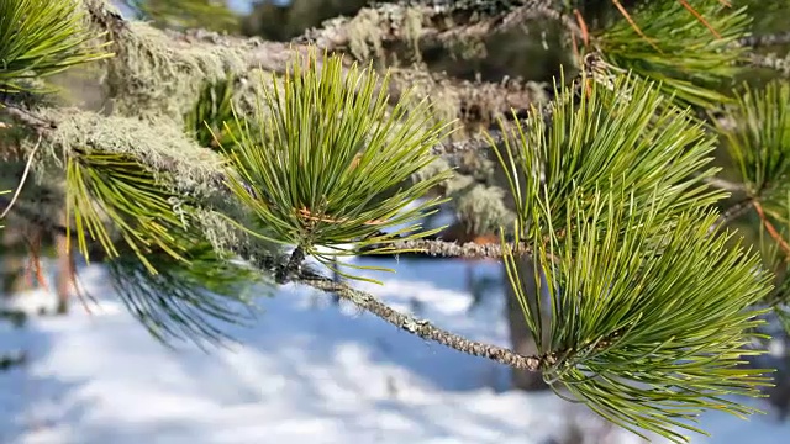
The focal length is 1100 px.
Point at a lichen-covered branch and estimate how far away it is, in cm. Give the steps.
Pixel: (420, 323)
Endpoints: (299, 276), (536, 370)
Apparent size = √((536 − 299)² + (370 − 276)²) = 255 px
Real size ≈ 17.0 cm
Depth = focal length × real size / apparent size = 1100 × 17.0 / 255 = 73.3 cm
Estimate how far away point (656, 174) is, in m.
0.75
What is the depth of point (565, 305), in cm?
68.8
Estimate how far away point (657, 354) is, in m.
0.69
